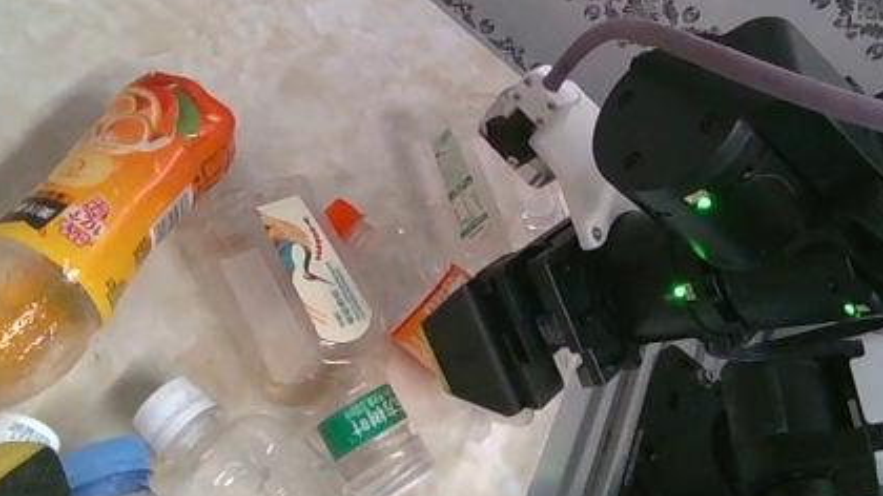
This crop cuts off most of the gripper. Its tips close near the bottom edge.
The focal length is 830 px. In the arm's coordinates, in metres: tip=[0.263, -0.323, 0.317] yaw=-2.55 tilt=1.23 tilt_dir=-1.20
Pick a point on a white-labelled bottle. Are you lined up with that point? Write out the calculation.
White-labelled bottle: pixel (307, 278)
Where the gripper would land if lowered vertically: below the picture
Gap right in the picture ≈ 0.054 m
Gap up in the picture ≈ 0.186 m
Picture right, in the arm's axes = (cos(yaw), sin(yaw)) = (cos(-2.55), sin(-2.55)) = (-0.830, -0.558)
Picture up, in the arm's axes = (-sin(yaw), cos(yaw)) = (0.558, -0.830)
Move = gap right × picture right + gap up × picture up = 0.054 × (-0.830, -0.558) + 0.186 × (0.558, -0.830) = (0.059, -0.185) m
Target = tip + move = (0.263, -0.323) + (0.059, -0.185) = (0.322, -0.508) m
Length of the move = √(0.059² + (-0.185)²) = 0.194 m
Lined up (within 0.02 m)? 0.194 ≥ 0.02, so no
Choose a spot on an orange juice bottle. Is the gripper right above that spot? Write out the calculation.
Orange juice bottle: pixel (97, 215)
Where the gripper would land if lowered vertically: below the picture
Gap right in the picture ≈ -0.042 m
Gap up in the picture ≈ 0.182 m
Picture right, in the arm's axes = (cos(yaw), sin(yaw)) = (cos(-2.55), sin(-2.55)) = (-0.830, -0.558)
Picture up, in the arm's axes = (-sin(yaw), cos(yaw)) = (0.558, -0.830)
Move = gap right × picture right + gap up × picture up = -0.042 × (-0.830, -0.558) + 0.182 × (0.558, -0.830) = (0.136, -0.128) m
Target = tip + move = (0.263, -0.323) + (0.136, -0.128) = (0.399, -0.451) m
Length of the move = √(0.136² + (-0.128)²) = 0.187 m
Lined up (within 0.02 m)? 0.187 ≥ 0.02, so no
